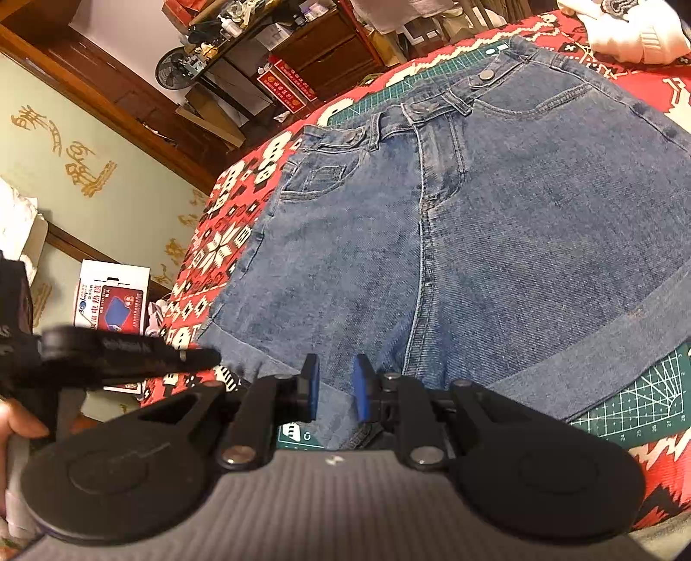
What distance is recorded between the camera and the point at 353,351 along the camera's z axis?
0.22m

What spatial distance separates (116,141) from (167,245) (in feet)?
2.20

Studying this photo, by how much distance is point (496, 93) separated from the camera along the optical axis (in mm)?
230

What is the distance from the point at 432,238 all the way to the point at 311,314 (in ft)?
0.37

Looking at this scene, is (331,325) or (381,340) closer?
(381,340)

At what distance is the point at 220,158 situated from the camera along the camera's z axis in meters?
2.38

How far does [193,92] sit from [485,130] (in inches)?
105.30

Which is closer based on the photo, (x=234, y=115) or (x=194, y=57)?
(x=194, y=57)

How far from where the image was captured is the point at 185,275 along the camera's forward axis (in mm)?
502

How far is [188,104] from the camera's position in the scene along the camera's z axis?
2.22m

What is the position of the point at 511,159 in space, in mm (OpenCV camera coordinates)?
(130, -91, 195)

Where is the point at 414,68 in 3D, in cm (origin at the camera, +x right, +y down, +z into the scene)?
(11.5, -30.5, 36.9)

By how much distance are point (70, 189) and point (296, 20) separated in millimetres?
1510

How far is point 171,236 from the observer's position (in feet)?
5.07

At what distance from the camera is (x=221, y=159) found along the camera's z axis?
238.9cm

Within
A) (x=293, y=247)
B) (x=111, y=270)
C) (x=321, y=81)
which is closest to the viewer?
(x=293, y=247)

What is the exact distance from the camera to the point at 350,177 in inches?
12.21
